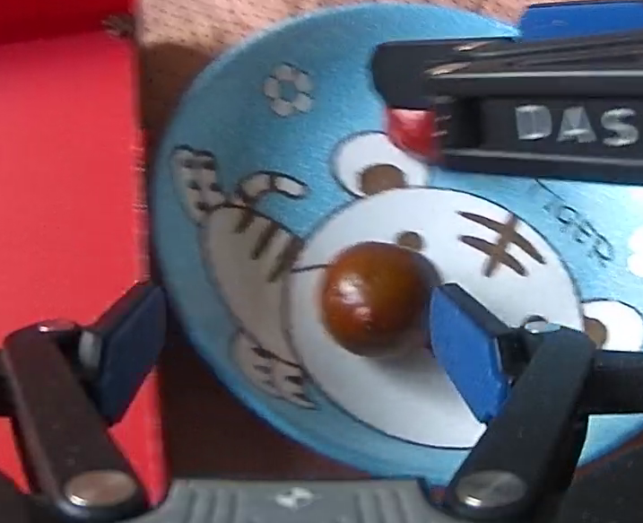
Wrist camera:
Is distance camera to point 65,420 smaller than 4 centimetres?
Nope.
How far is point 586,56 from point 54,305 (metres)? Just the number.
0.179
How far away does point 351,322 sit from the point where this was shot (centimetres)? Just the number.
20.1
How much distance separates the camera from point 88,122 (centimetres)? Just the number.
24.5
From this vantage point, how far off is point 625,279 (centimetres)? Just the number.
23.9
